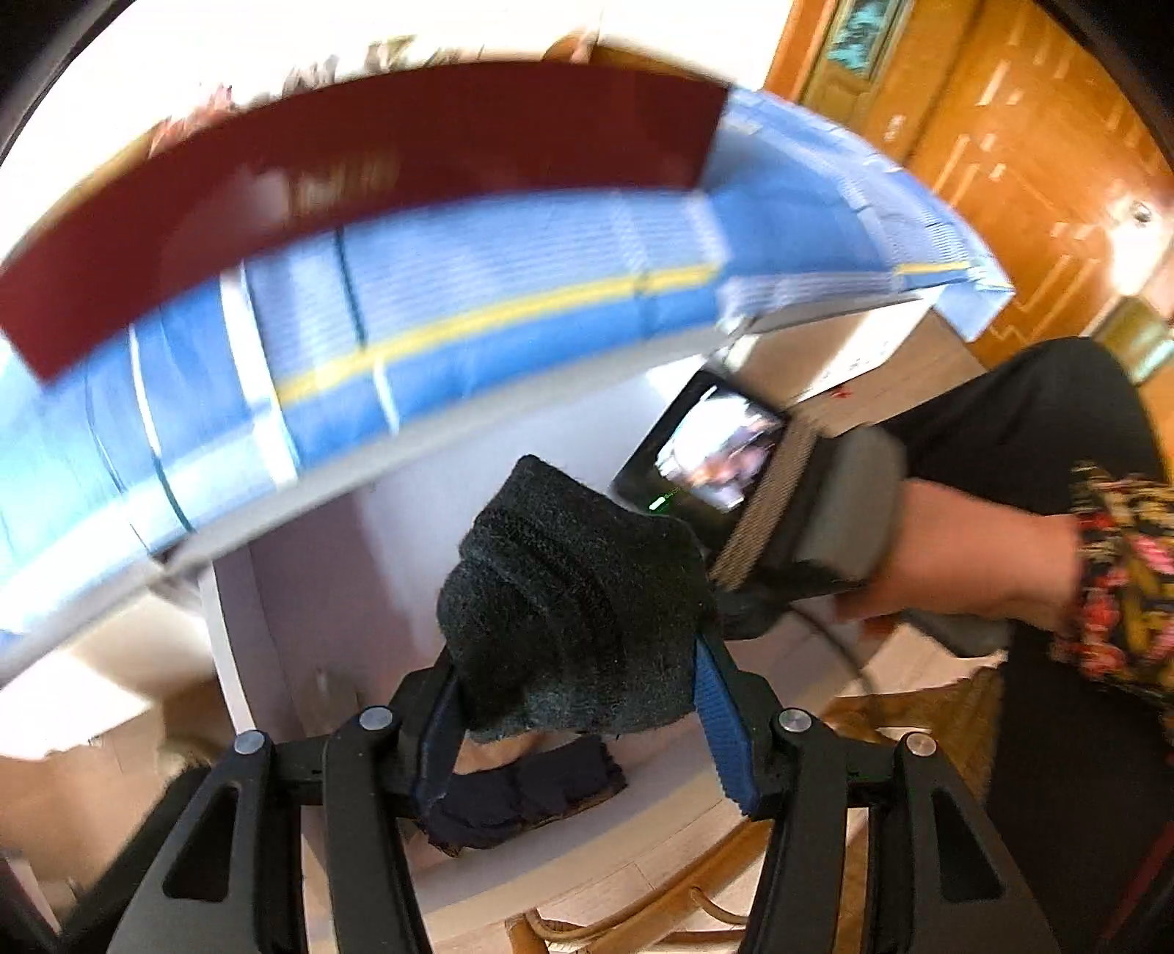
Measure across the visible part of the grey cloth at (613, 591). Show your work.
True span ≈ 6.8 cm
Endpoints: (438, 601), (709, 587)
Span in the image = √((709 − 438)² + (601 − 587)²) = 271 px
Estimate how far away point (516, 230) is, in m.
0.148
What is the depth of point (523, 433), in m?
0.406
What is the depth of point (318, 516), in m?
0.340
